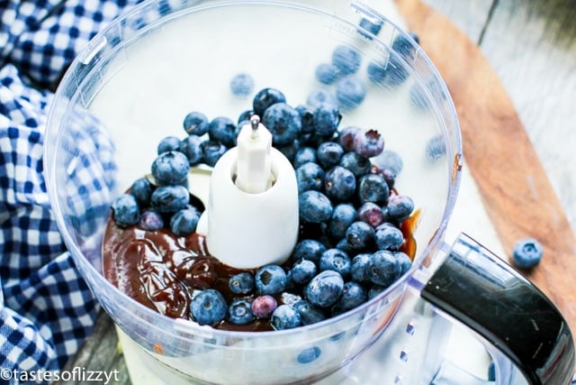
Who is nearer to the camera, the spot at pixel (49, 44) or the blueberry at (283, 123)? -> The blueberry at (283, 123).
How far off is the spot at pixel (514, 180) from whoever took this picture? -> 54.2 centimetres.
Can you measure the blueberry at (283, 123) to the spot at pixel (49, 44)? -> 13.8 centimetres.
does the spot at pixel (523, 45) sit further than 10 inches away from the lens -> Yes.
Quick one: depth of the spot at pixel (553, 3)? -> 65.1 centimetres.
